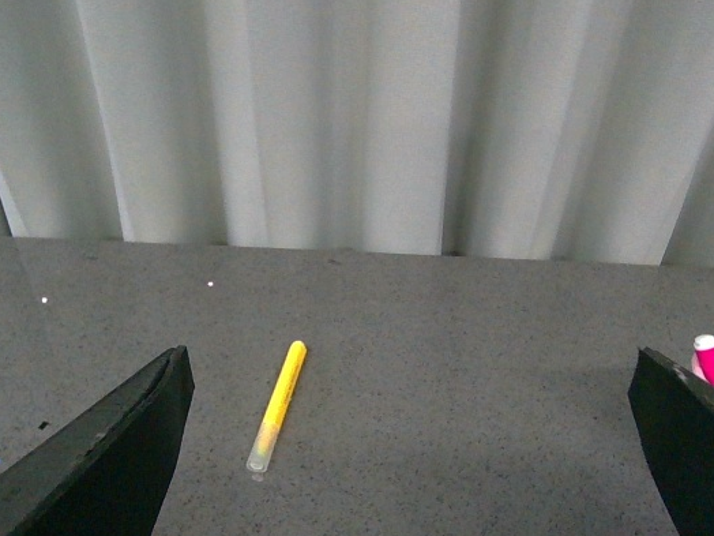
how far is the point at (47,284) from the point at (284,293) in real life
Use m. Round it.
0.26 m.
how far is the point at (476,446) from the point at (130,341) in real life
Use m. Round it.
0.33 m.
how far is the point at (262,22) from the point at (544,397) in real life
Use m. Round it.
0.43 m.
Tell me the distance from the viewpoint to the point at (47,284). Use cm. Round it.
59 cm.
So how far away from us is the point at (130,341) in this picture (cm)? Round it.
51 cm.
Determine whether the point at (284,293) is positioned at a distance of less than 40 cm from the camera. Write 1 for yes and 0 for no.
0
